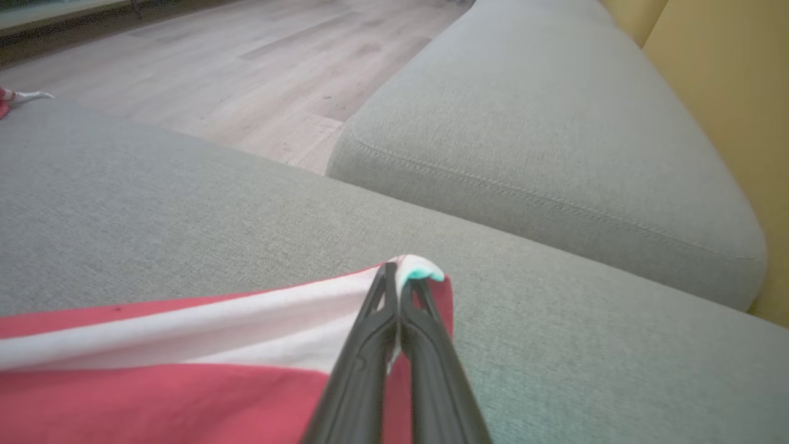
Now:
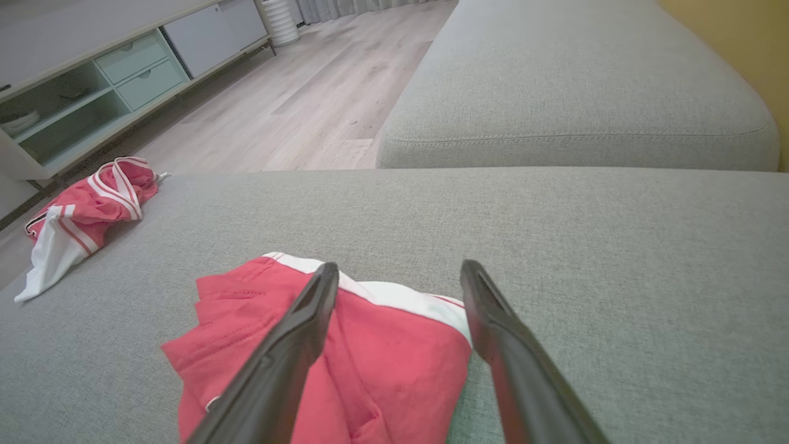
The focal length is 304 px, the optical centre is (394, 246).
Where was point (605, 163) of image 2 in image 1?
[590, 248]
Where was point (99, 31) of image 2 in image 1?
out of view
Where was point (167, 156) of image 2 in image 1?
[97, 67]
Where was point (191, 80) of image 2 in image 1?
out of view
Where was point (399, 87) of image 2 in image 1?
[387, 75]
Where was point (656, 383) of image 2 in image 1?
out of view
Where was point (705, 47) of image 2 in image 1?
[711, 144]
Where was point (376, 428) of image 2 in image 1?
out of view
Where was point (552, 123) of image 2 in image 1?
[547, 183]
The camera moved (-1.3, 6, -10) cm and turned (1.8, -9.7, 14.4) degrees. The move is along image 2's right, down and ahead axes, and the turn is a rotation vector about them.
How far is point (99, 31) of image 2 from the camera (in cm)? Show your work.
Same point in image 1: out of view, so can't triangulate
Depth ~ 172.9 cm
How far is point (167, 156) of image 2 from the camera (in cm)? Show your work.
Same point in image 1: (97, 67)
Lens distortion: too large to triangulate
Depth ~ 157.1 cm
